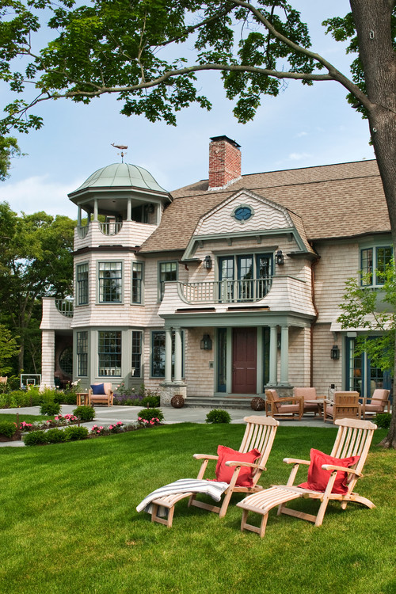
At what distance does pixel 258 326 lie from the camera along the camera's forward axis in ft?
74.2

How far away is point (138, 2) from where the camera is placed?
38.3 ft

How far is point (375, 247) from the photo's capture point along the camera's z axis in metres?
21.3

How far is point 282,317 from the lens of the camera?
21.0m

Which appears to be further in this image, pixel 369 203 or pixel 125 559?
pixel 369 203

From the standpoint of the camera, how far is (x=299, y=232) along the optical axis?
22.3m

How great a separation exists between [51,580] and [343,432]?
155 inches

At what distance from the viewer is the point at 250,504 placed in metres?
6.55

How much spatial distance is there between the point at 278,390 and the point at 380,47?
12225 mm

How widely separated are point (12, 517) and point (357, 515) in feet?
13.2

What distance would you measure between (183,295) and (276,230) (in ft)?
13.5

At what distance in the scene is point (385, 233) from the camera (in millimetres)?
20859

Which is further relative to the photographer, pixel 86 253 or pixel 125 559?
pixel 86 253

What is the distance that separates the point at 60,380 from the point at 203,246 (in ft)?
37.5

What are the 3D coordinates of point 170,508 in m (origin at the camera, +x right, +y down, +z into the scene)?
(-0.30, 2.28, 6.92)

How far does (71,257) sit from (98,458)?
3133 cm

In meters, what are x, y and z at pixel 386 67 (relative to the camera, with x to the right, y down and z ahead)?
(3.16, -3.86, 10.76)

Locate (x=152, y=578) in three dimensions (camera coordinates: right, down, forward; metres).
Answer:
(-0.40, 2.46, 5.59)

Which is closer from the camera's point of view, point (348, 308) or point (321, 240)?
point (348, 308)

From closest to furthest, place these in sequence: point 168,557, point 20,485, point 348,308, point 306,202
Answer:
point 168,557 → point 20,485 → point 348,308 → point 306,202

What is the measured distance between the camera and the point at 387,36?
10.8 metres

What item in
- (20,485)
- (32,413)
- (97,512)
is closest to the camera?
(97,512)

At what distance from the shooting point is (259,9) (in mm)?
13289
